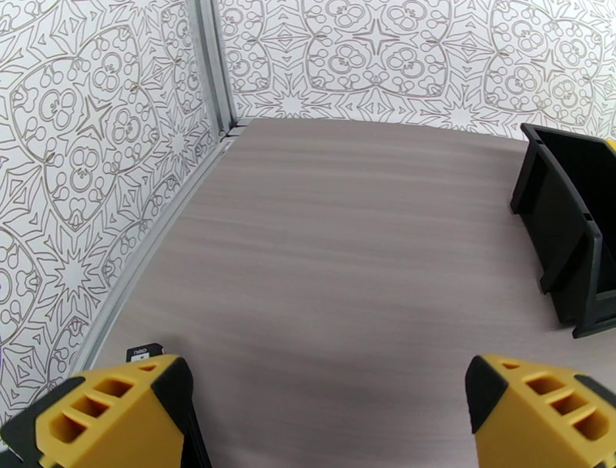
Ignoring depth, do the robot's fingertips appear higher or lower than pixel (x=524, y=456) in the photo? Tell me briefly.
In the photo, the robot's fingertips appear higher than pixel (x=524, y=456).
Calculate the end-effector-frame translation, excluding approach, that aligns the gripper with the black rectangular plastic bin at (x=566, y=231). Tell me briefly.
Approximately 17.2 centimeters right and 0.1 centimeters up.
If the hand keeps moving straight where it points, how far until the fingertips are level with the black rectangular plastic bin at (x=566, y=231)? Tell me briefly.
9.4 centimeters more.
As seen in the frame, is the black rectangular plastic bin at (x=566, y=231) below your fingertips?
No.
